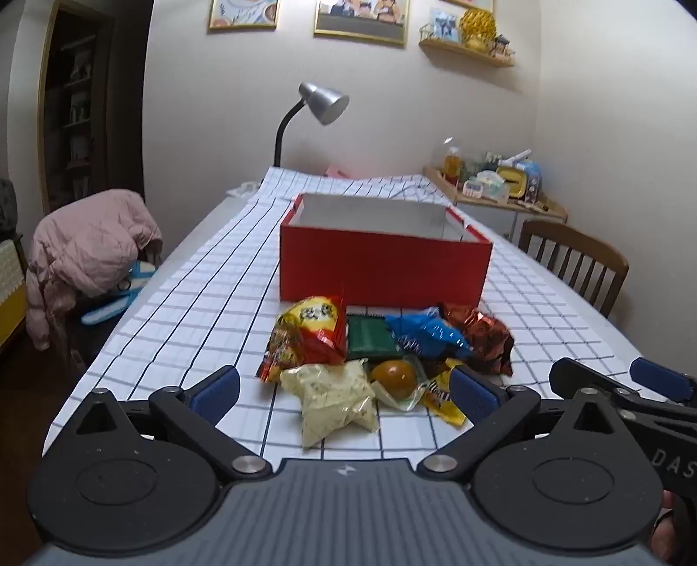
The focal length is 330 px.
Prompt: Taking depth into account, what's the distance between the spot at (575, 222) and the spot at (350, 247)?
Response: Roughly 126.5 cm.

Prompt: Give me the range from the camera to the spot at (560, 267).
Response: Close to 107.2 cm.

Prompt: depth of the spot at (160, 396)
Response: That's 8.4 cm.

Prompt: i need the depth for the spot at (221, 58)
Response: Approximately 101.8 cm.

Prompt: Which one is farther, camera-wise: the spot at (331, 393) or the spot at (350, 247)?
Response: That's the spot at (350, 247).

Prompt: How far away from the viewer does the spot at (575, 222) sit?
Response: I'd estimate 113.8 cm.

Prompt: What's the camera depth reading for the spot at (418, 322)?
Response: The spot at (418, 322) sits about 31.2 cm away.

